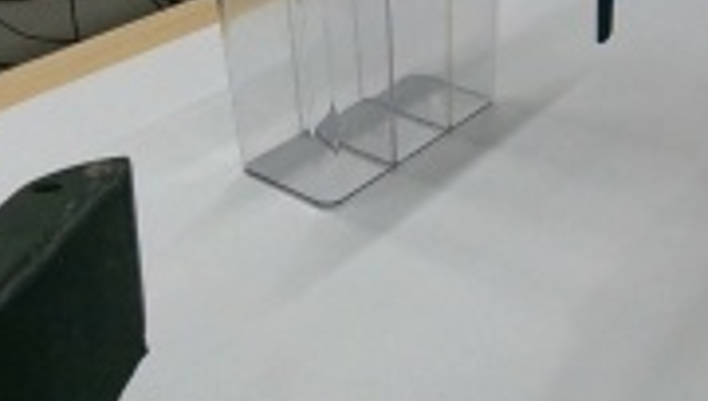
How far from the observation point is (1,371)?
2.76 inches

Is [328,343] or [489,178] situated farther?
[489,178]

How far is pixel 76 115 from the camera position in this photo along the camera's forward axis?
0.46m

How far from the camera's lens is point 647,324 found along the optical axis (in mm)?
300

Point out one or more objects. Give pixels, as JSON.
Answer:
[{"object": "clear box", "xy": [363, 49]}]

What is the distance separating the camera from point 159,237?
0.36m

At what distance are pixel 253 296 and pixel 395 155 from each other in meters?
0.10

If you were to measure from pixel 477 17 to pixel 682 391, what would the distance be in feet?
0.66

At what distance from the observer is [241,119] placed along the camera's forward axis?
0.38 metres

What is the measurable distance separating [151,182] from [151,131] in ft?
0.16

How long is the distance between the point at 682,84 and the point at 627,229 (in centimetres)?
14.7

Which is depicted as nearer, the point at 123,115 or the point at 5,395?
the point at 5,395

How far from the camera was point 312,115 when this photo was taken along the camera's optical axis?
1.157ft

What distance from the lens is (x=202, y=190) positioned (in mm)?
389

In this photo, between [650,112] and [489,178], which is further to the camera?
[650,112]

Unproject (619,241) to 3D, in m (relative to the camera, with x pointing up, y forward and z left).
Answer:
(-0.016, 0.339, -0.107)

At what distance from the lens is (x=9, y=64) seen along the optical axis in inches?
76.94

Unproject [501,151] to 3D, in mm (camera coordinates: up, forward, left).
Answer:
(24, 405, -71)
